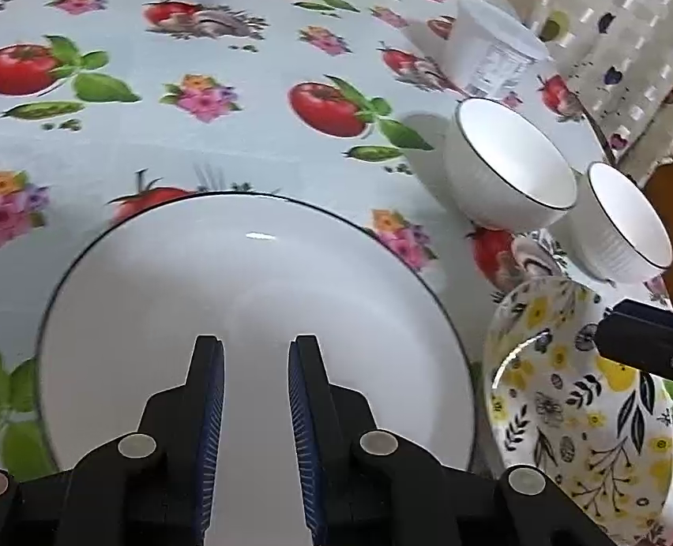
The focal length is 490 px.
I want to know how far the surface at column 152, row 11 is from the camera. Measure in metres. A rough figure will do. 0.38 m
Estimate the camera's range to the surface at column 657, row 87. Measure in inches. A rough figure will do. 33 in
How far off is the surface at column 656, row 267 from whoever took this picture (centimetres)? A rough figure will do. 35 cm
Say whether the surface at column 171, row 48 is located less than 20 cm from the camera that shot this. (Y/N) N
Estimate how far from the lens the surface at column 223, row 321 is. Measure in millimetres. 199 mm
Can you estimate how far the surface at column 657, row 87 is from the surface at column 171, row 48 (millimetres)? 989 mm
